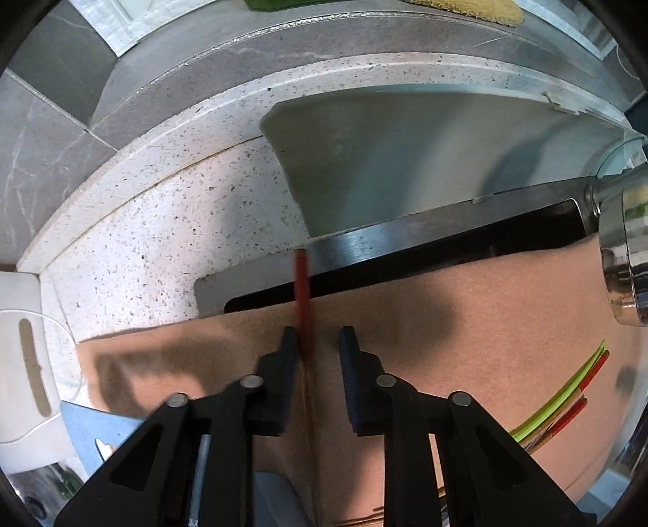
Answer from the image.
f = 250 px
Q: how far away is point (247, 97) from the camera in this shot
A: 0.131 m
B: 0.078 m
C: 0.221 m
A: A
Q: Tell me how far into the scene point (246, 153) sits, measured from the camera.
A: 0.098 m
B: 0.610 m
C: 0.180 m
D: 0.331 m
A: C
Q: Between point (418, 243) and point (271, 400), how far is it?
A: 0.063 m
B: 0.133 m
A: B
Q: how much farther is point (209, 179) compared to point (271, 400)
A: 0.068 m
B: 0.172 m
C: 0.043 m
D: 0.109 m
A: D
Q: Of point (418, 243) and point (352, 393), which one is farther from the camera?
A: point (418, 243)
B: point (352, 393)
A: A
